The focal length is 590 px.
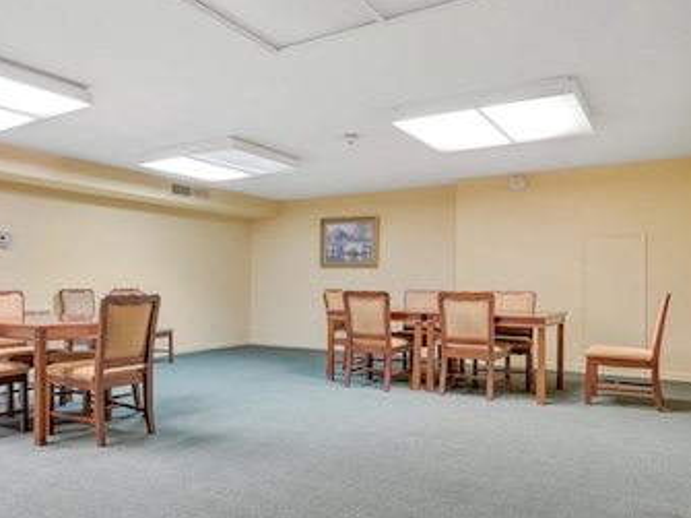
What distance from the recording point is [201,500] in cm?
270

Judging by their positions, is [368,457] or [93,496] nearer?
[93,496]

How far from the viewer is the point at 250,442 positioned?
3786 millimetres

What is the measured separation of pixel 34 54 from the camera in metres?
3.55

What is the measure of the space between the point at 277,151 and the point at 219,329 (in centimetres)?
417

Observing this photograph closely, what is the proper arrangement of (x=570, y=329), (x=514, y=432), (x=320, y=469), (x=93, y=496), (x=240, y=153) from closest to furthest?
(x=93, y=496) → (x=320, y=469) → (x=514, y=432) → (x=240, y=153) → (x=570, y=329)

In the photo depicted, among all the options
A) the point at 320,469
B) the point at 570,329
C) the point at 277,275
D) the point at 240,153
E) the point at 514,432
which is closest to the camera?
the point at 320,469

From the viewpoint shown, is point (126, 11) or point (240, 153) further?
point (240, 153)

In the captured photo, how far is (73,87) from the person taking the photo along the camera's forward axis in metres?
4.09

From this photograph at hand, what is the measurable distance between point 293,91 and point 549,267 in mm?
4837

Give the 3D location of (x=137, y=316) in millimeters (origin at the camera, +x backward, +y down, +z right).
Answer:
(-3820, 395, -1435)

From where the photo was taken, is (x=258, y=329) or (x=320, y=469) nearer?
(x=320, y=469)

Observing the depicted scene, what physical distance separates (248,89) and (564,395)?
13.8ft

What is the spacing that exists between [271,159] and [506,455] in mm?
4063

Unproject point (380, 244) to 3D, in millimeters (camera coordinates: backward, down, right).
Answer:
(-9591, -205, 455)

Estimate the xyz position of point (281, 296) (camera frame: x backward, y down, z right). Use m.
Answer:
(-10.28, 0.67, -1.20)

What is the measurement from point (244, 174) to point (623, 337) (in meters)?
4.96

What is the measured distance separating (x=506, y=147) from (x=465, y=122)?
55.8 inches

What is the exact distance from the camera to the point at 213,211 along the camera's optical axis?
9.16 meters

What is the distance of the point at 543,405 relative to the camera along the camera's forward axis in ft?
18.2

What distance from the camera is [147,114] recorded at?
195 inches

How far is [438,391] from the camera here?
6128 millimetres

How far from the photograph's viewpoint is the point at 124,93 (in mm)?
4379
